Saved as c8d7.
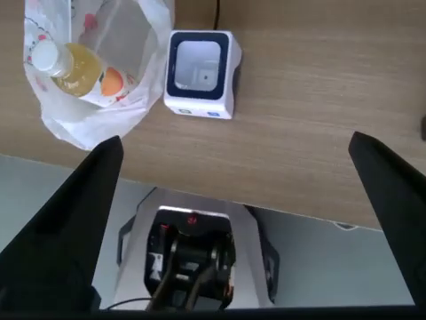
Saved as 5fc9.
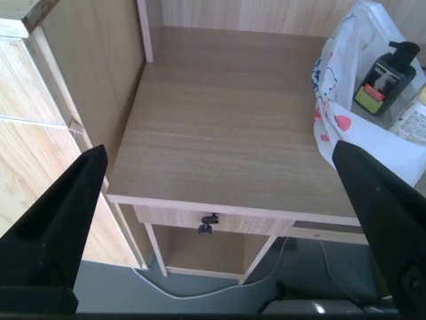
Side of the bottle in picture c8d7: left.
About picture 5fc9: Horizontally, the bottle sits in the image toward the right.
